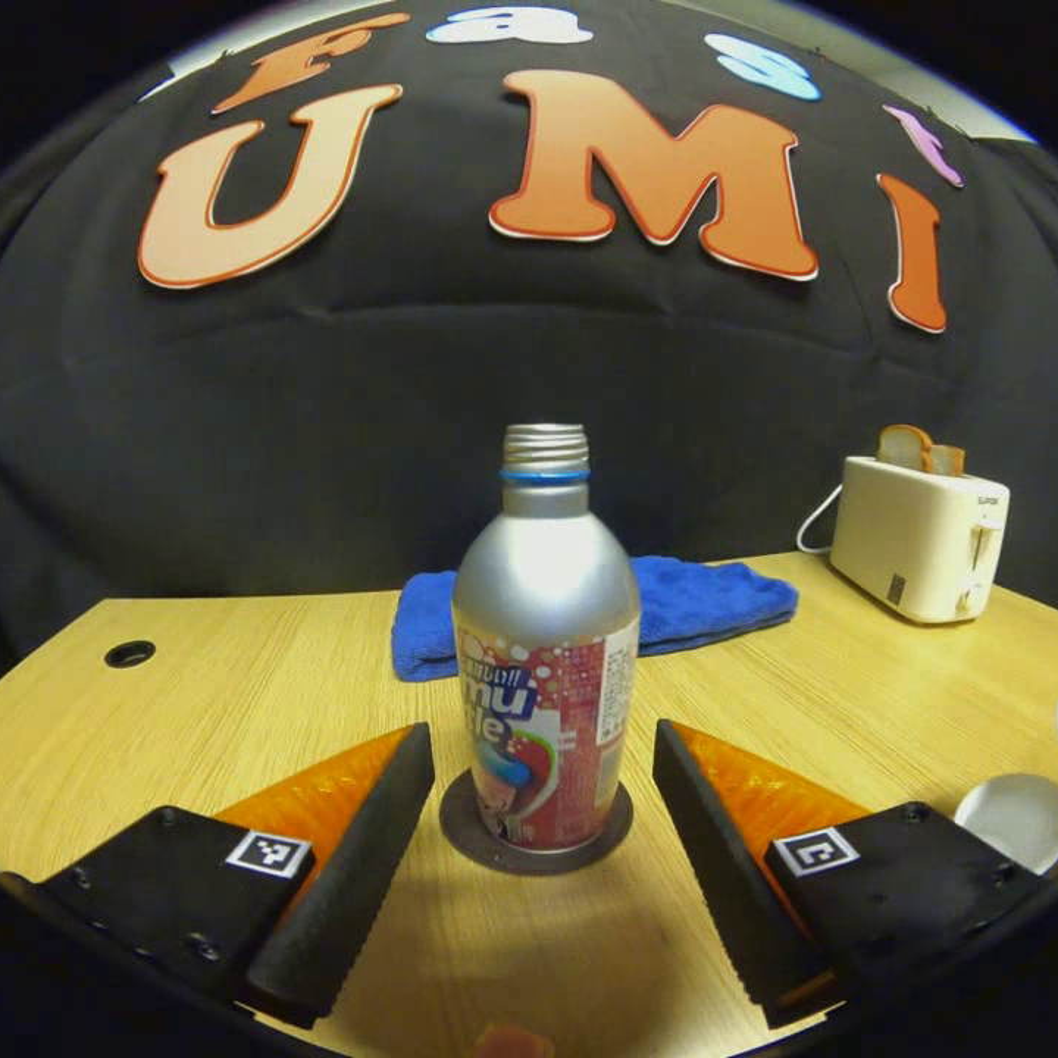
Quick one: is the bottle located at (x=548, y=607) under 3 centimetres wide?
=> No
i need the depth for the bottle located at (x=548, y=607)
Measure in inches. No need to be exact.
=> Around 5 inches
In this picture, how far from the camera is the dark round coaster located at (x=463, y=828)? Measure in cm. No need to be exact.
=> Around 19 centimetres
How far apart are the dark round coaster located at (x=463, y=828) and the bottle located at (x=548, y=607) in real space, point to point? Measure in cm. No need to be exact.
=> Around 16 centimetres
